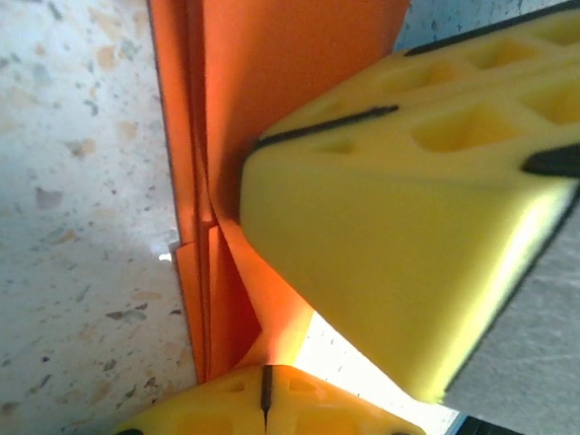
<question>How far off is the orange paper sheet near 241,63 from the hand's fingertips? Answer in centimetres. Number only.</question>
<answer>7.1</answer>
